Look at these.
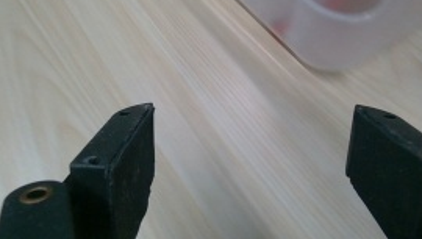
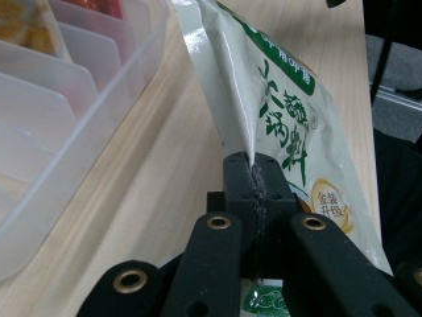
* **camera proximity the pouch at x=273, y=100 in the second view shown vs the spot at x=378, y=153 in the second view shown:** the pouch at x=273, y=100 in the second view shown
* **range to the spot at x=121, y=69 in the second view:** 18.3 centimetres
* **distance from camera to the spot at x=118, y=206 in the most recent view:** 18.5 centimetres
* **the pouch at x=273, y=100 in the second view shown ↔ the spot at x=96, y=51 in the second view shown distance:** 12.5 centimetres
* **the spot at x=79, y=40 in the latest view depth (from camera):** 18.9 centimetres
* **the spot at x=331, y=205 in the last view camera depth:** 14.0 centimetres
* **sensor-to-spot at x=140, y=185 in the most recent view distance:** 19.5 centimetres
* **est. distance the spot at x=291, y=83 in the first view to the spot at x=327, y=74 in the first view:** 2.2 centimetres
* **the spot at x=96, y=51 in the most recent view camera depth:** 19.0 centimetres
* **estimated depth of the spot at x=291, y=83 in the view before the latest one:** 19.0 centimetres
